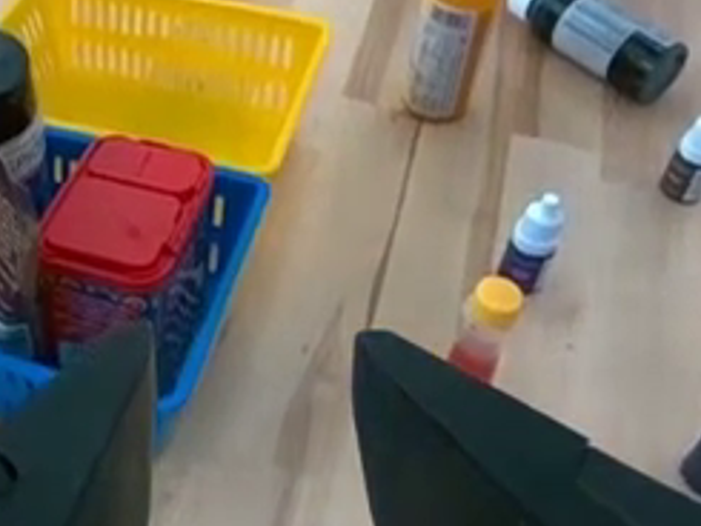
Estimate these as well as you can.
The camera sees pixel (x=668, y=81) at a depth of 20in.
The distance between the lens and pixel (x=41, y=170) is 13in.
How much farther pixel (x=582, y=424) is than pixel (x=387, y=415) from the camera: 11in.
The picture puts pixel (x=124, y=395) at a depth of 3in.
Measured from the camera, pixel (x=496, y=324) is 13in away.
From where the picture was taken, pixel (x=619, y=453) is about 15in away.
